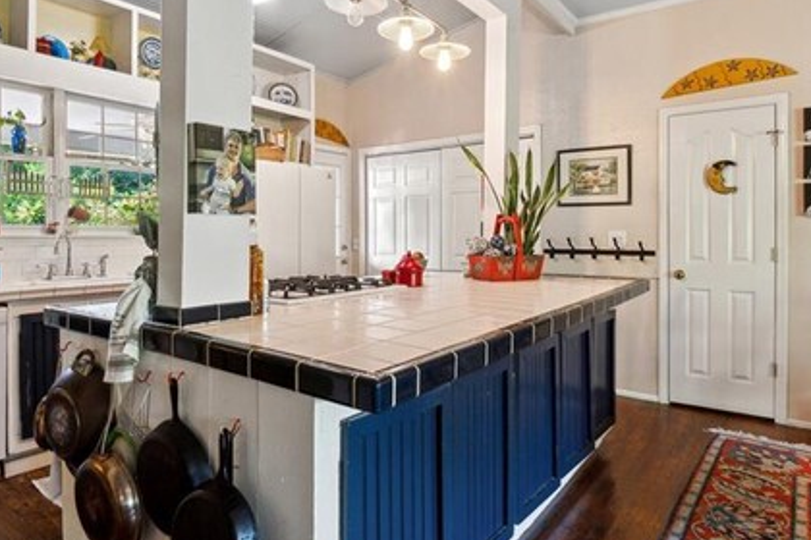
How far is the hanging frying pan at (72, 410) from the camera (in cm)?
158.2
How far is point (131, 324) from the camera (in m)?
1.447
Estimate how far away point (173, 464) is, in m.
1.333
